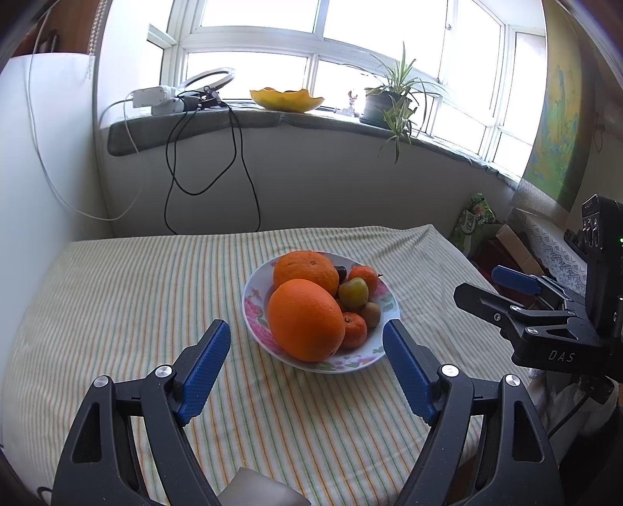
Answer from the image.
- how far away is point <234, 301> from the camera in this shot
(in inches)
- 10.9 in
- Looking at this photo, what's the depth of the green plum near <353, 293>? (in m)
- 0.245 m
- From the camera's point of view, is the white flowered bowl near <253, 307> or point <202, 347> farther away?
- The white flowered bowl near <253, 307>
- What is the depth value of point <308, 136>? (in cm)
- 50.0 cm
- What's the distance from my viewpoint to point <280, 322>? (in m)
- 0.186 m
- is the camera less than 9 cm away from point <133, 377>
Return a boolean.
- False
